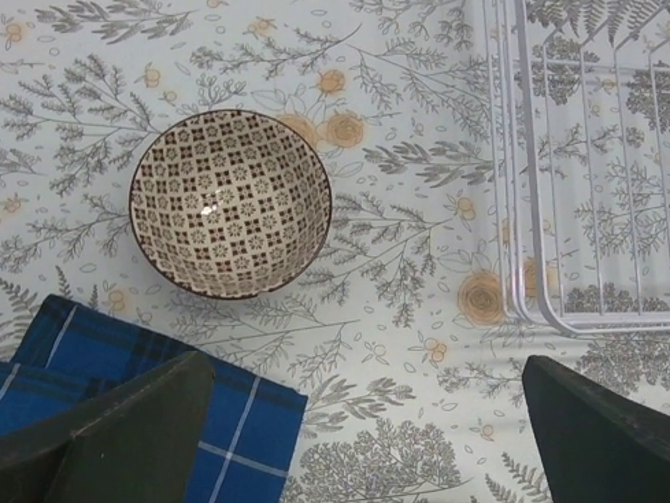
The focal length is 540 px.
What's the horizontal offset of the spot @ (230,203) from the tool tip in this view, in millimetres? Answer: 96 to the left
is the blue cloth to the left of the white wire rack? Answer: Yes, the blue cloth is left of the rack.
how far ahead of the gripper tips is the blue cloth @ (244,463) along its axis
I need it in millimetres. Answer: 48
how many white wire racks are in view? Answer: There is one white wire rack.
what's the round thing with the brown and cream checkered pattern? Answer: a bowl
